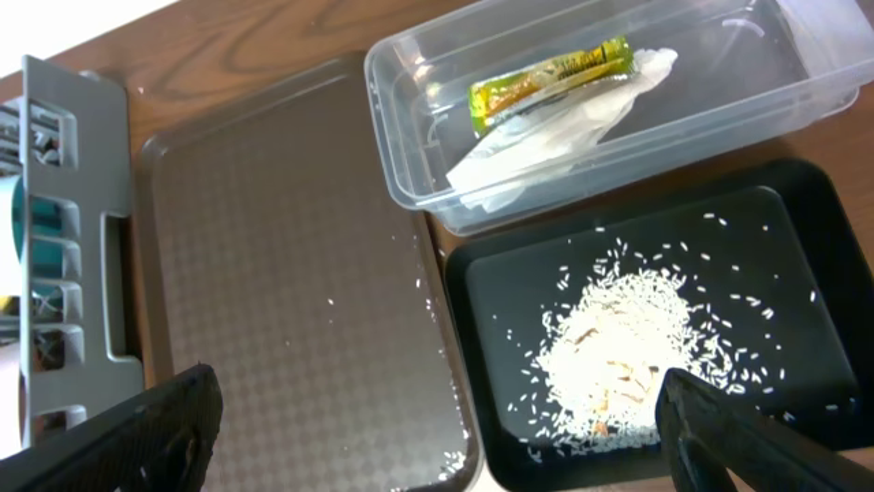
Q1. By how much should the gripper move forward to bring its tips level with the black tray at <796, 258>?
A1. About 218 mm, forward only.

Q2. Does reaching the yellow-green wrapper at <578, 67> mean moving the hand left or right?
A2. From what I can see, right.

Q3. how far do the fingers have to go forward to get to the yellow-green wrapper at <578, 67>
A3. I'd say 310 mm.

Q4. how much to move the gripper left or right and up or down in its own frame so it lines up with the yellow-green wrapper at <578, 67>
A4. Shift 114 mm right and 53 mm up.

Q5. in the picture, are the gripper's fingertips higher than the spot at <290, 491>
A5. Yes.

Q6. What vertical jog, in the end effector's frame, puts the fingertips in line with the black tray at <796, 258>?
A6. Move 72 mm down.

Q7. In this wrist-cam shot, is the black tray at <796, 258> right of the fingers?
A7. Yes.

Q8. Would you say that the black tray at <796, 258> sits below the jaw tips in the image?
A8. No.

